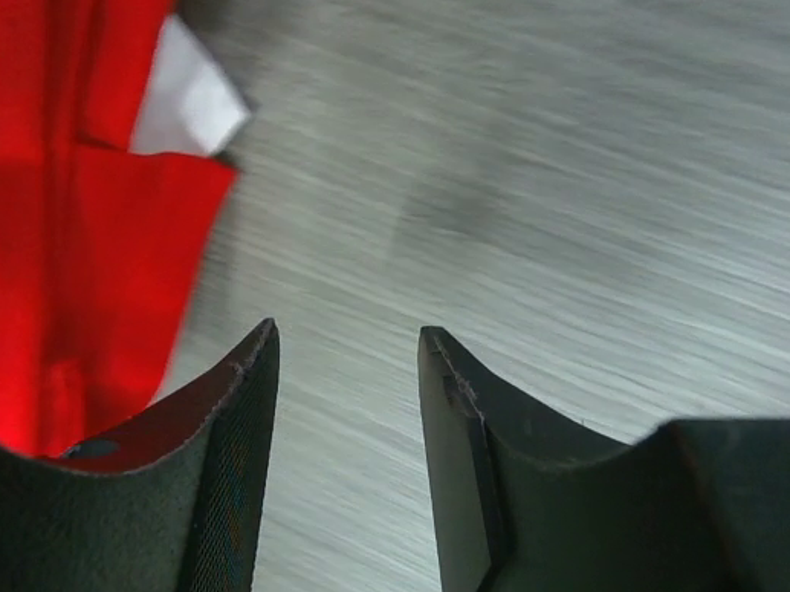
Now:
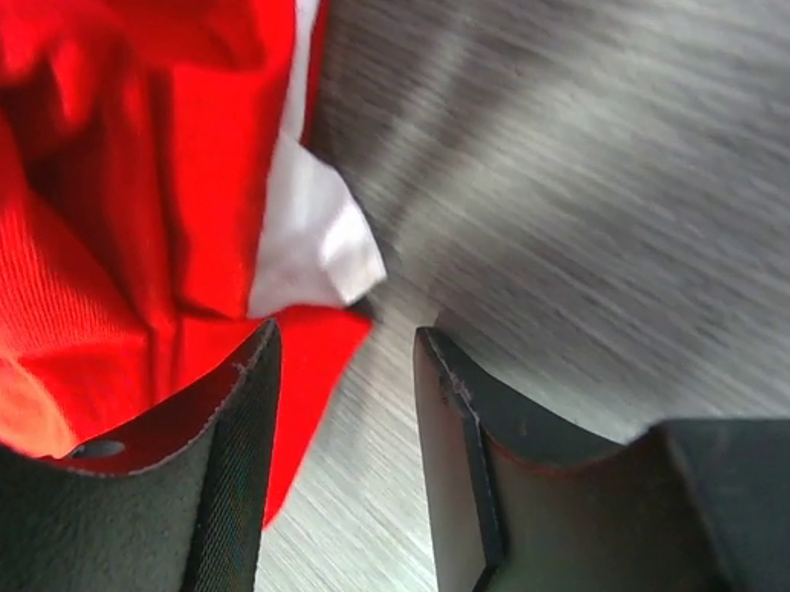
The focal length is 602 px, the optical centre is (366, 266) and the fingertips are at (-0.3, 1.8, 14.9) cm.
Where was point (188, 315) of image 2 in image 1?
[83, 145]
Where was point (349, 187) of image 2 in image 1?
[209, 50]
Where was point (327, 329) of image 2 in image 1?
[194, 178]
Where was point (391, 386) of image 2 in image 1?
[264, 233]
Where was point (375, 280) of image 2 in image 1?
[238, 128]
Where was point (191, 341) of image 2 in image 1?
[85, 171]
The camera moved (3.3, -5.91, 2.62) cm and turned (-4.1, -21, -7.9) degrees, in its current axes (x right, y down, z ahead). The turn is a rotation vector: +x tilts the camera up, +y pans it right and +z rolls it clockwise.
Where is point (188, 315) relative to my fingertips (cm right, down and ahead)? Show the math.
Match in image 1: (83, 145)
Lens distortion: small
Corrected for the turn = (83, 145) rotated by (4.1, 21, 7.9) degrees = (339, 91)
Parallax in y = 91 - 315 = -224 px
Pixels from centre = 91 - 266 = -175 px
Depth = (focal length * move down - pixels from centre * move ahead) / parallax = (602 * (-5.91) - (-175) * 2.62) / (-224) = (-3557.82 - (-458.5)) / (-224) = -3099.32 / (-224) = 13.8 cm
Right of the camera = (x - centre x) * depth / focal length = (188 - 366) * 13.8 / 602 = -4.1 cm
Down from the camera = (y - centre y) * depth / focal length = (315 - 266) * 13.8 / 602 = 1.1 cm
From the fingertips = (right, down, depth) - fingertips = (-4.1, 1.1, 13.8) - (-0.3, 1.8, 14.9) = (-3.8, -0.7, -1.1) cm
Is that point where the fingertips would close? maybe
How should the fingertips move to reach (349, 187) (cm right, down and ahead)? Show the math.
Match in image 1: (209, 50)
Lens distortion: small
Corrected for the turn = (209, 50) rotated by (4.1, 21, 7.9) degrees = (466, 0)
Parallax in y = 0 - 187 = -187 px
Pixels from centre = 0 - 266 = -266 px
Depth = (focal length * move down - pixels from centre * move ahead) / parallax = (602 * (-5.91) - (-266) * 2.62) / (-187) = (-3557.82 - (-696.92)) / (-187) = -2860.9 / (-187) = 15.3 cm
Right of the camera = (x - centre x) * depth / focal length = (349 - 366) * 15.3 / 602 = -0.4 cm
Down from the camera = (y - centre y) * depth / focal length = (187 - 266) * 15.3 / 602 = -2.0 cm
From the fingertips = (right, down, depth) - fingertips = (-0.4, -2.0, 15.3) - (-0.3, 1.8, 14.9) = (-0.1, -3.8, 0.4) cm
Is that point where the fingertips would close? no
